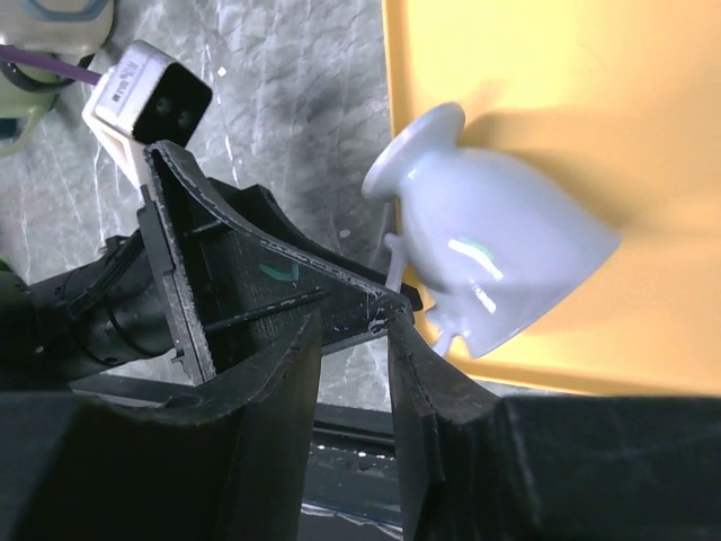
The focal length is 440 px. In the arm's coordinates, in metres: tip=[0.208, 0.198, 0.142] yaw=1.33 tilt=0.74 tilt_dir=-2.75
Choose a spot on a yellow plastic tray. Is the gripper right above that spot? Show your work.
Yellow plastic tray: pixel (599, 90)
Spot straight below the gripper: (397, 291)
Error right in the image ≈ 0.059 m
Error up in the image ≈ 0.080 m
Image right, in the arm's axes = (cos(yaw), sin(yaw)) = (cos(1.33), sin(1.33)) = (0.238, 0.971)
Image up, in the arm's axes = (-sin(yaw), cos(yaw)) = (-0.971, 0.238)
Move = error right × image right + error up × image up = 0.059 × (0.238, 0.971) + 0.080 × (-0.971, 0.238) = (-0.064, 0.076) m
New position = tip + move = (0.208, 0.198) + (-0.064, 0.076) = (0.144, 0.274) m
Length of the move = √((-0.064)² + 0.076²) = 0.099 m
Lined up (within 0.02 m)? 0.099 ≥ 0.02, so no
